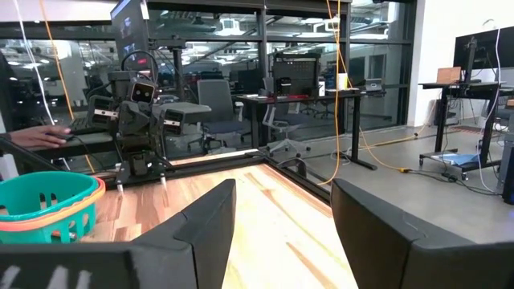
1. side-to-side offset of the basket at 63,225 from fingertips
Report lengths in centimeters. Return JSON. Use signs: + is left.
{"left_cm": 32.1}
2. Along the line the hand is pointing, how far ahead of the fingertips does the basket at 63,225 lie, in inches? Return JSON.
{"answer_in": 9.3}
